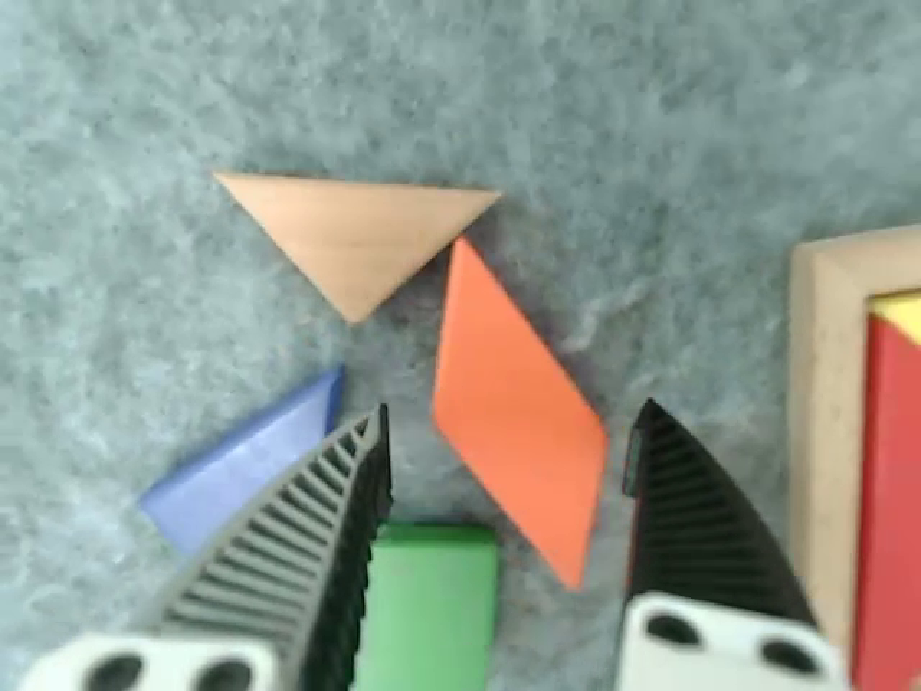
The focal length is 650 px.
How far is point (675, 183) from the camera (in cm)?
11.3
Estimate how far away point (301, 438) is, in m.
0.117
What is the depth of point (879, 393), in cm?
11.3
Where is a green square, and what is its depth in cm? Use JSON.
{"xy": [429, 606], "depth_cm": 12.7}
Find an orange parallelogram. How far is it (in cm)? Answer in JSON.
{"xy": [518, 411], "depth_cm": 11.1}
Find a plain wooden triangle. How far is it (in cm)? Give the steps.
Position in the image: (357, 235)
Opposite edges: (348, 321), (357, 182)
Size in the image = sqrt((357 - 348)^2 + (321 - 182)^2) = 139 px
True size: about 2.3 cm
Distance = focal length * true size / size in the image = 650 * 2.3 / 139 = 10.8 cm
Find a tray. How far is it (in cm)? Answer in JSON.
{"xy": [820, 434], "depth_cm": 11.8}
